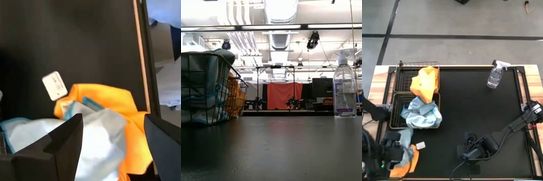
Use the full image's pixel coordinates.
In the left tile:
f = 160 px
the small white tag located at (54,86) distance from viewpoint: 12.6in
lateral move to align with the small white tag located at (54,86): 3.9in to the left
remaining TCP advance to the orange-yellow towel located at (110,102): 7.3in
